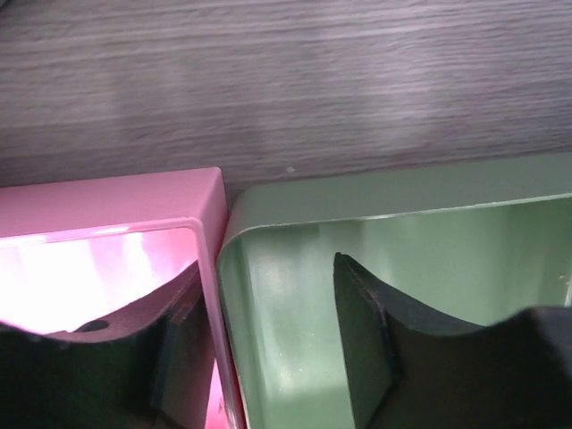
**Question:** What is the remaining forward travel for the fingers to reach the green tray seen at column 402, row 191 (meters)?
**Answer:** 0.010 meters

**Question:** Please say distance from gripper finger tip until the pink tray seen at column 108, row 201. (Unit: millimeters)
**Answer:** 69 millimeters

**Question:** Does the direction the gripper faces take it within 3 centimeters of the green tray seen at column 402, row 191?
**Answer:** no

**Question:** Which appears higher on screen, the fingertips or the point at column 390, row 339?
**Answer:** the fingertips

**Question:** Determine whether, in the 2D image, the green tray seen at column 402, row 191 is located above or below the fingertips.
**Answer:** above

